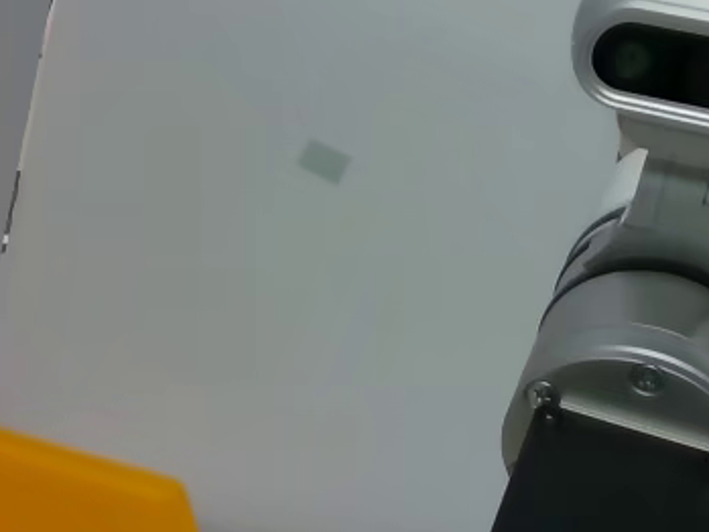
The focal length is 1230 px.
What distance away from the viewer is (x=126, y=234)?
0.803m

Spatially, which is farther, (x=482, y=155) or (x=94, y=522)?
(x=482, y=155)

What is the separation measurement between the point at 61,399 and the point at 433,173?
0.288 meters

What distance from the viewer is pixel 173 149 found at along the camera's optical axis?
79.6 centimetres

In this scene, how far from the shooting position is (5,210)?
79.8 centimetres

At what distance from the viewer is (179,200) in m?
0.800

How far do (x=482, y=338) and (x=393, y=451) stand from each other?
0.094 m

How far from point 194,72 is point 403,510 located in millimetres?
316

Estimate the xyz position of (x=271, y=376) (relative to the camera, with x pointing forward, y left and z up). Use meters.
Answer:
(0.810, 0.054, -0.073)

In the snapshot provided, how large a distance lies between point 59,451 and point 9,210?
0.981 ft

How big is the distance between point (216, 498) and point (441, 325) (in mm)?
189

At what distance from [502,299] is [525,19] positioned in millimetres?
176

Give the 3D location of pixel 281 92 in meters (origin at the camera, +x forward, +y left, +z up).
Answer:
(0.788, 0.047, 0.112)

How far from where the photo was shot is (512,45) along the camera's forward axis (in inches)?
30.59

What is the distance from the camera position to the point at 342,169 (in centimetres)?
79.2

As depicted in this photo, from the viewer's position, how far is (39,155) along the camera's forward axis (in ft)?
2.623

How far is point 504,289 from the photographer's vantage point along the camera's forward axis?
0.796 metres

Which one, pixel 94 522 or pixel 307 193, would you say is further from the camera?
pixel 307 193

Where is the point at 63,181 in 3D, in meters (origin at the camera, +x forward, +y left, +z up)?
(0.801, 0.191, 0.055)

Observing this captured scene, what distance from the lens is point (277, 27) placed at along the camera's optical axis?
0.783 m

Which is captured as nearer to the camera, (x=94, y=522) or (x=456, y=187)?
(x=94, y=522)
